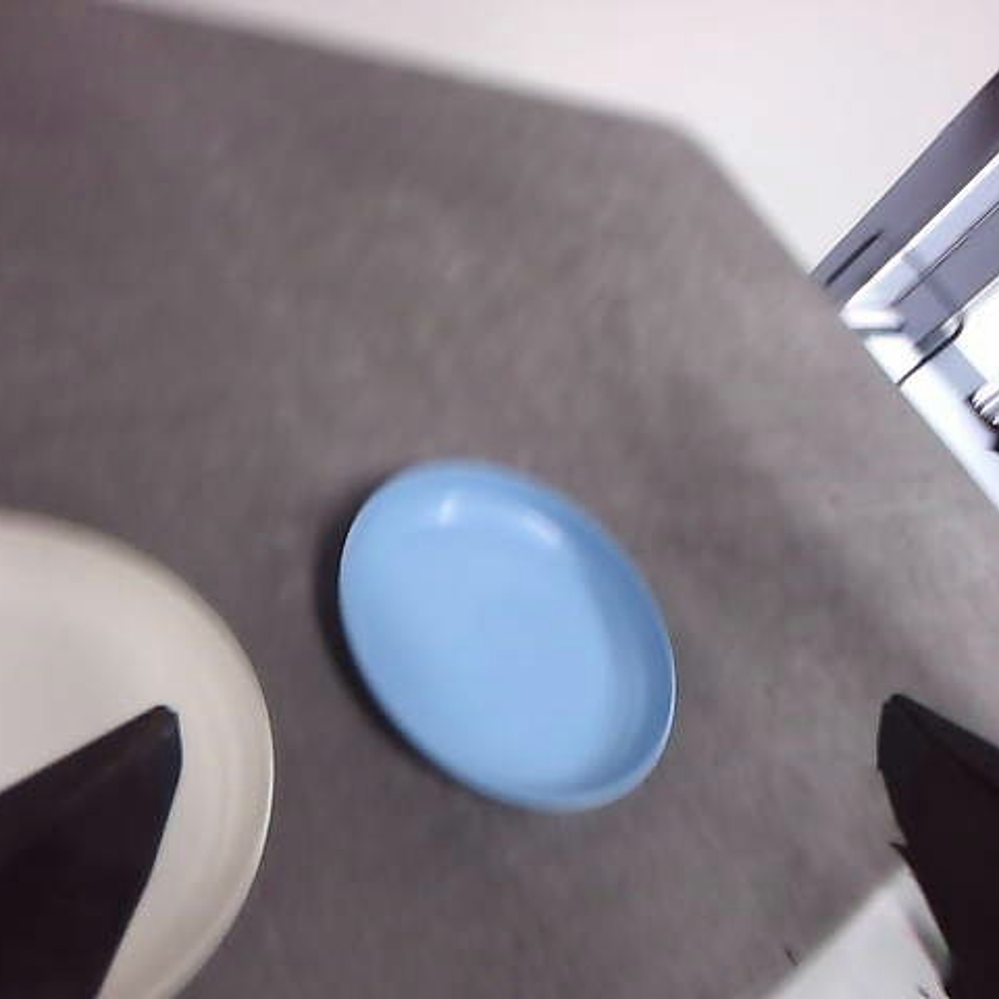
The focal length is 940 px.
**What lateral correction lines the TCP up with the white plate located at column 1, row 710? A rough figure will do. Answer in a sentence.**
With respect to the gripper tips, the lateral displacement of the white plate located at column 1, row 710 is 20cm left.

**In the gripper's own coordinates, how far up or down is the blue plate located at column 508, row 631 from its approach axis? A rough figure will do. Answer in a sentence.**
The TCP, moving up or down in the gripper frame to center on the blue plate located at column 508, row 631, needs to go 17cm down.

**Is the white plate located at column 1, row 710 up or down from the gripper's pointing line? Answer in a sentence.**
In the tool frame, the vertical direction toward the white plate located at column 1, row 710 is down.

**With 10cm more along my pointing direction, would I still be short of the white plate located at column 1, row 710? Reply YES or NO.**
YES.

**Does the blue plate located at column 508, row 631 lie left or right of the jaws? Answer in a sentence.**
From the hand's current position, the blue plate located at column 508, row 631 is to the left.

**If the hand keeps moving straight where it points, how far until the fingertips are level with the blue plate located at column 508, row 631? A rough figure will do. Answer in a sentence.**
Measured along the approach axis, the fingertips are short of the blue plate located at column 508, row 631 by 35cm.

